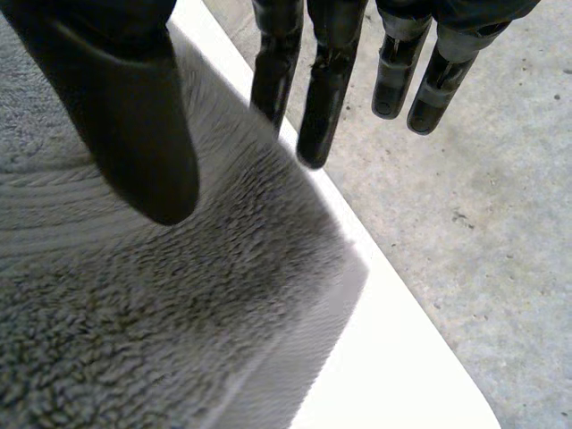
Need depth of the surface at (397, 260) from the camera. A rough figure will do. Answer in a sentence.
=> The distance between the lens and the surface at (397, 260) is 474 mm.
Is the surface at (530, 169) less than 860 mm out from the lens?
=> yep
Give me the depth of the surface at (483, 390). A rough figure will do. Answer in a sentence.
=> Measured from the camera, the surface at (483, 390) is 443 mm away.
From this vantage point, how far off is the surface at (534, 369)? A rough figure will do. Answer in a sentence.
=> The picture puts the surface at (534, 369) at a depth of 418 mm.
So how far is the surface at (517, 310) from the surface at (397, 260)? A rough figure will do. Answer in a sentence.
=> The direct distance between the surface at (517, 310) and the surface at (397, 260) works out to 150 mm.
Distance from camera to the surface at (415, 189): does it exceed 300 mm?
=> yep
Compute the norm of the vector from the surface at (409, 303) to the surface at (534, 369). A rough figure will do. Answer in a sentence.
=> The straight-line distance between the surface at (409, 303) and the surface at (534, 369) is 164 mm.
